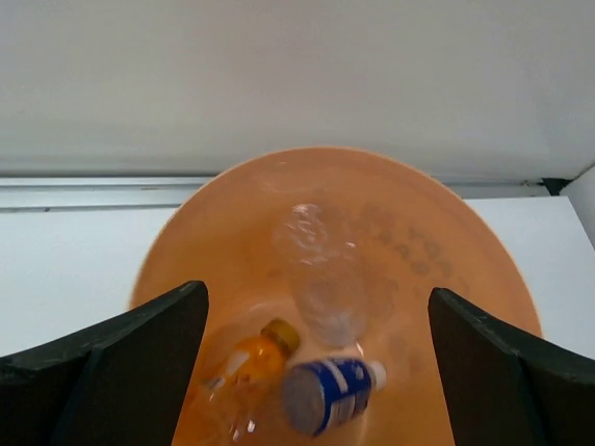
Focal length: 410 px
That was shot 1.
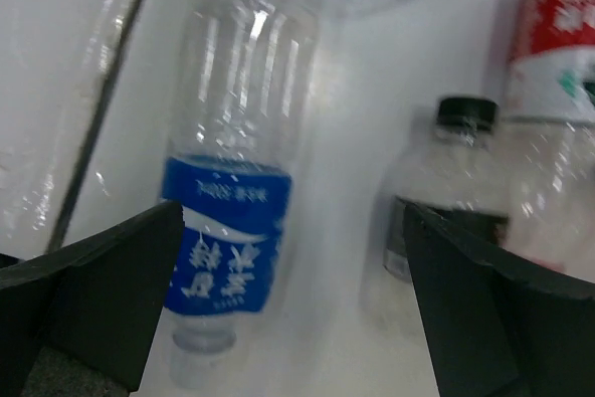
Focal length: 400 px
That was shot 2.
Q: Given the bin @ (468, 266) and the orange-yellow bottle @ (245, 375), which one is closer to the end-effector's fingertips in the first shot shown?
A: bin
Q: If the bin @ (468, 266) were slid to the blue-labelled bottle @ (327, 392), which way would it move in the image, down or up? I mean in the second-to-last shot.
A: down
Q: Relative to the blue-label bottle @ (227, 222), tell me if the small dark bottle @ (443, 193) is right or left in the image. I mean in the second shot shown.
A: right
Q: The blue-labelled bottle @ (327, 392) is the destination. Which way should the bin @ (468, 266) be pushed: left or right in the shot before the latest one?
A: left
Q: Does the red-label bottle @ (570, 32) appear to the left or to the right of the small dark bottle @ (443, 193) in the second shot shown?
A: right
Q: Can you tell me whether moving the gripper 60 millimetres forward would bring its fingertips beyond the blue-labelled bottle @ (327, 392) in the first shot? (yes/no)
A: Yes
